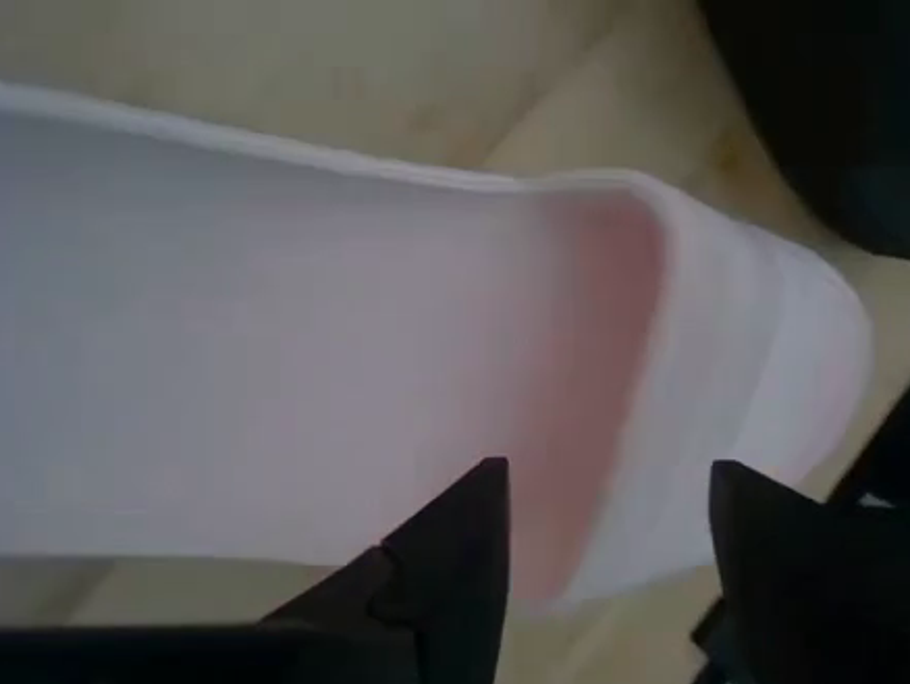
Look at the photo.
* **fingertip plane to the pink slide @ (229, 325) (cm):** 4.3
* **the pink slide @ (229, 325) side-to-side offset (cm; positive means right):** -8.0
